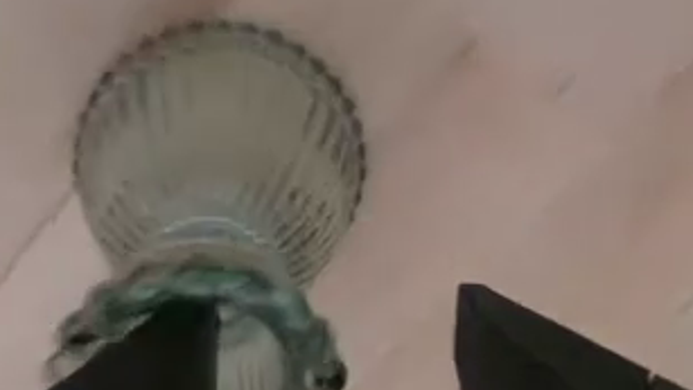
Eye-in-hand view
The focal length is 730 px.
The spot at pixel (502,192) sits 19.3 cm from the camera.
Between the spot at pixel (25,25) and the spot at pixel (592,104), the one closer to the camera is the spot at pixel (25,25).
From the viewpoint of this photo, the spot at pixel (504,16) is 17.6 cm away.
In this image, the depth of the spot at pixel (452,28) is roughly 17.5 cm.
Measured from the camera, the spot at pixel (5,68) is 16.2 cm away.
The scene depth at the spot at pixel (14,125) is 16.7 cm.
